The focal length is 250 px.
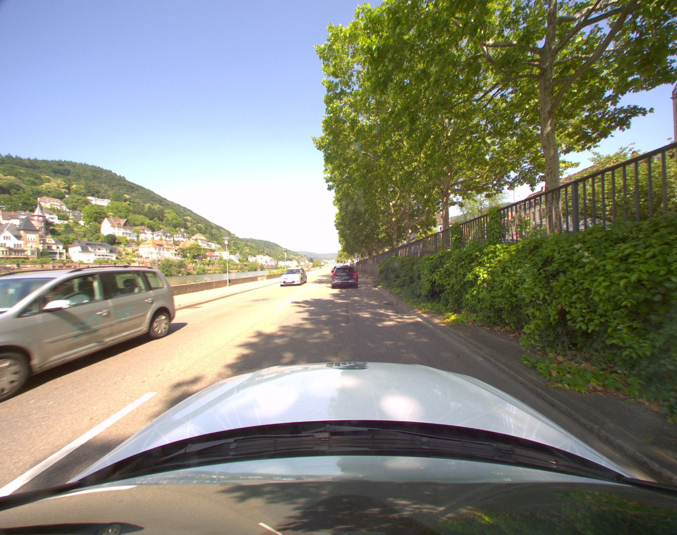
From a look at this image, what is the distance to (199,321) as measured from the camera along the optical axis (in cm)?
744

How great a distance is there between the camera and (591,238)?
3.33 m

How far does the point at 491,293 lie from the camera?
15.8ft

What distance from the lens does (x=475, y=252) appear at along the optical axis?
5927mm

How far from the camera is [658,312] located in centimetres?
242

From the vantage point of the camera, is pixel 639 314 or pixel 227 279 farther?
pixel 227 279

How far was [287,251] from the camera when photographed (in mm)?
42115

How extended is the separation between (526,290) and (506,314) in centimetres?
125

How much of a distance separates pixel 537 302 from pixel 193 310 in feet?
25.6

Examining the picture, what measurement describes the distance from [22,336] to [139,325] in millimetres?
1541

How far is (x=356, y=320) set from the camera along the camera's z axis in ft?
23.6

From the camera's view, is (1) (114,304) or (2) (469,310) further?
(2) (469,310)

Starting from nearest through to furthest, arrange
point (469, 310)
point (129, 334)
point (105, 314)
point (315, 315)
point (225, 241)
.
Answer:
point (105, 314) < point (129, 334) < point (469, 310) < point (315, 315) < point (225, 241)

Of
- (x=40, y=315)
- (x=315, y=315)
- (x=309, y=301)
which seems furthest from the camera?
(x=309, y=301)

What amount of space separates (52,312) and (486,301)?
732 centimetres

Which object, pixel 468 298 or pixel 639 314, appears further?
pixel 468 298

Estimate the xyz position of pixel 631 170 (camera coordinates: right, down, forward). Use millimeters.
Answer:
(3612, -1177, 3178)

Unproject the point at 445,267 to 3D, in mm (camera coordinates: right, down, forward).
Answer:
(2934, 38, 7300)

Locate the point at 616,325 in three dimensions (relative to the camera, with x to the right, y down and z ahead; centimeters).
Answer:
(292, 62, 271)

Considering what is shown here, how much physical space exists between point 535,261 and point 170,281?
7.70m

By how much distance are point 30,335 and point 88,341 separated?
802mm

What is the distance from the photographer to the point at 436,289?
7.91 meters

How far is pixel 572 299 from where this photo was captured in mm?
3223
